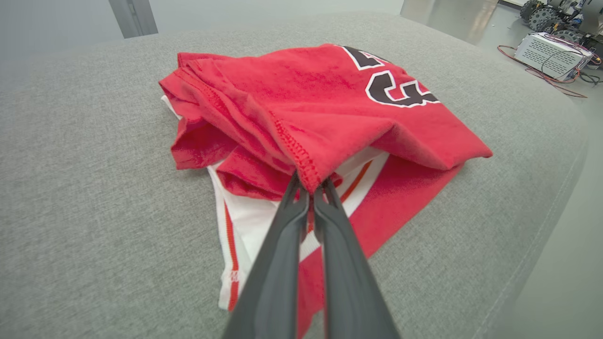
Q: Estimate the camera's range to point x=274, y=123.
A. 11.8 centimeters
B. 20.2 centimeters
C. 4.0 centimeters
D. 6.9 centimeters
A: A. 11.8 centimeters
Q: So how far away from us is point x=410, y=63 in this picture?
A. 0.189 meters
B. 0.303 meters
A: B. 0.303 meters
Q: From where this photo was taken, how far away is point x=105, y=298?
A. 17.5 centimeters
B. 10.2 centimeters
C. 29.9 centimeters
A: B. 10.2 centimeters
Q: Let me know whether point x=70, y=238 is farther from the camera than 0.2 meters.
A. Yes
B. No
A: B. No
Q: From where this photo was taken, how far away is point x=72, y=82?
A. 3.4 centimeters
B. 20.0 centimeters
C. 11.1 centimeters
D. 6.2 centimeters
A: B. 20.0 centimeters
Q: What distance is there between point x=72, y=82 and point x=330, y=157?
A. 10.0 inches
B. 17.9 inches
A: A. 10.0 inches
